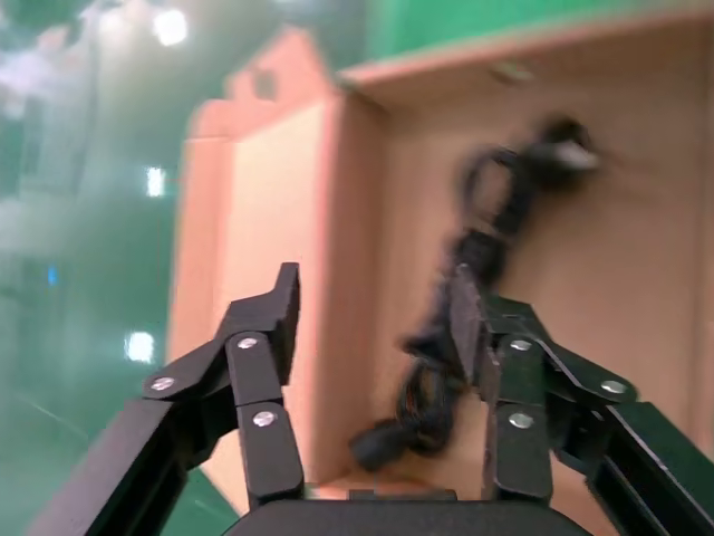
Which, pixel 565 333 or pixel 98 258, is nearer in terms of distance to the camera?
pixel 565 333

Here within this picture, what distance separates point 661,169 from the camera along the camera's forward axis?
0.242 metres

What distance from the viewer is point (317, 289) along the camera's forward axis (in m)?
0.292

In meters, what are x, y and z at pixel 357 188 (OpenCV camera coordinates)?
(0.000, -0.051, 0.312)

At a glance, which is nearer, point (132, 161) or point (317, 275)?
point (317, 275)

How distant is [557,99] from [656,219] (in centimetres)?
8.4

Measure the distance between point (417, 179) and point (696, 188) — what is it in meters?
0.150

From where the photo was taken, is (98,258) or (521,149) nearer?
(521,149)

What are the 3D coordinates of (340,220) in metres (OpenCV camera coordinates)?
(-0.010, -0.029, 0.301)

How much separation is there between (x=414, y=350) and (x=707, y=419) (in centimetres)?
14.1

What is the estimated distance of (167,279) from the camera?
1.480 ft

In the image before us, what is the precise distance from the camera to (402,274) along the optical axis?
0.317m

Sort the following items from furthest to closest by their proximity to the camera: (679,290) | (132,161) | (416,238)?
(132,161) → (416,238) → (679,290)

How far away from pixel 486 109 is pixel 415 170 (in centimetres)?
5.6

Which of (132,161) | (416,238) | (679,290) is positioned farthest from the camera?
(132,161)

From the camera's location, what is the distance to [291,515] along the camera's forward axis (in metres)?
0.073

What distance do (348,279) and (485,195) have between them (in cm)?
9.7

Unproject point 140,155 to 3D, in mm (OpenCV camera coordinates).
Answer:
(-225, -116, 498)

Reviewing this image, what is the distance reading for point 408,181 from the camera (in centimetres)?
32.1

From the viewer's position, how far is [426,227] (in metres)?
0.310

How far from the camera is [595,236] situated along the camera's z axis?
255 millimetres

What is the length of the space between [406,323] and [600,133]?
15.3 centimetres

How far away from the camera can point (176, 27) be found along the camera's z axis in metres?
0.486
